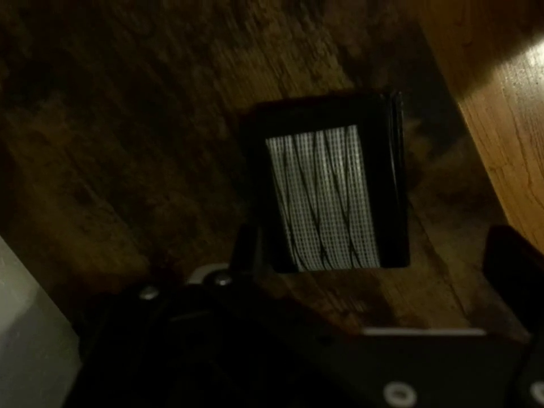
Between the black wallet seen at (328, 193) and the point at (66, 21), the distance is 7.9 inches.
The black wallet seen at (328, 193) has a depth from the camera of 9.8 inches.
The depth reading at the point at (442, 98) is 9.5 inches.
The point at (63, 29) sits 11.0 inches from the camera.
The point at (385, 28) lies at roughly 9.3 inches from the camera.
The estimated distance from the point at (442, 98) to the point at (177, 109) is 6.7 inches.
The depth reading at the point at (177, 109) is 11.1 inches.
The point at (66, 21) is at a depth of 10.9 inches.
